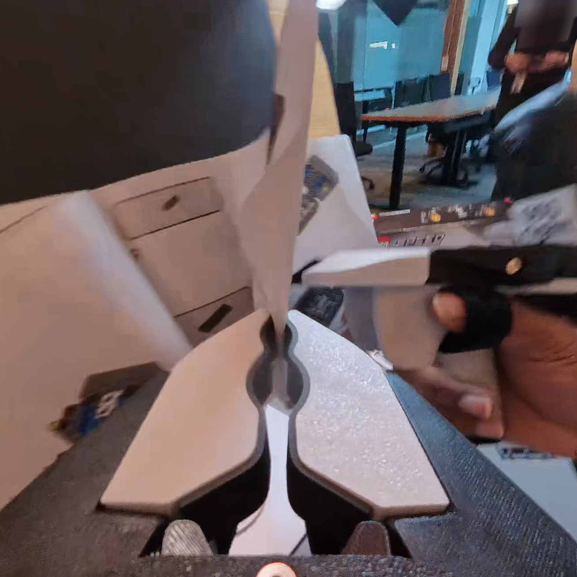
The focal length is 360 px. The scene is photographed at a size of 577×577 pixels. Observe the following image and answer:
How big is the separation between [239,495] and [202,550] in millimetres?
14

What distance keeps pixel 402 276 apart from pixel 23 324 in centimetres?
15.1

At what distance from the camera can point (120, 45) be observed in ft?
0.590

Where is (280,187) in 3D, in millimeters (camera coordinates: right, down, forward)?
(-2, -25, 97)

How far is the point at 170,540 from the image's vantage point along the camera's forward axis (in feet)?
0.168

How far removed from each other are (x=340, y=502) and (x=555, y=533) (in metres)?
0.036

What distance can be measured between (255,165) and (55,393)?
15.7cm

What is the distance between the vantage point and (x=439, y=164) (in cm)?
425.1

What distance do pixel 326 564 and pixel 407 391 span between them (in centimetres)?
4.9

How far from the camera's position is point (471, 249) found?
0.159 meters

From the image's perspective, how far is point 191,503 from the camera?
0.058 m

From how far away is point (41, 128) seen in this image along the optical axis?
0.510 feet

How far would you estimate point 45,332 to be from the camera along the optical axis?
13.2 centimetres

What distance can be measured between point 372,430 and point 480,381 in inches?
5.64

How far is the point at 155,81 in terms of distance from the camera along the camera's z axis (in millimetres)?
190

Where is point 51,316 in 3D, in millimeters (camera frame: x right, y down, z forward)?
(-90, 12, 135)

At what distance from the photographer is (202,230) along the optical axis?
7.48 inches

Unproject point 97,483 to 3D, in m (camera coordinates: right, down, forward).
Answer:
(-0.035, 0.036, 0.061)
